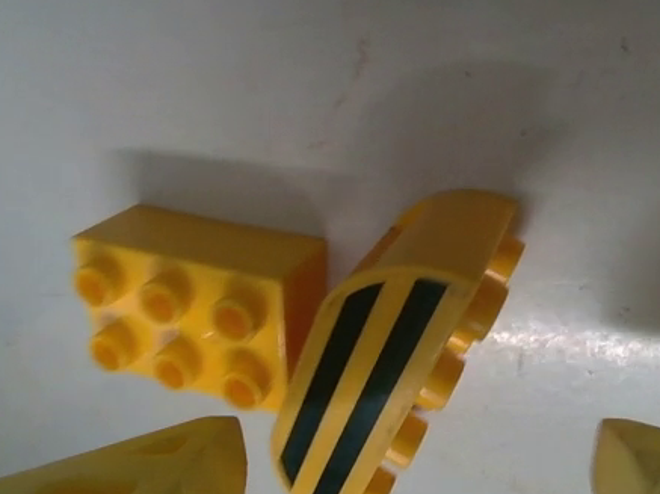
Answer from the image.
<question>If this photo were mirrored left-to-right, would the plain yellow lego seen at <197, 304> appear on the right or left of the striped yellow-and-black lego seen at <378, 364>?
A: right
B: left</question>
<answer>A</answer>
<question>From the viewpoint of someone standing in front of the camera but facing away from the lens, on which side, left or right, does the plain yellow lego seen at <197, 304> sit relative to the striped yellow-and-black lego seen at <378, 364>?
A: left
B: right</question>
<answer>A</answer>
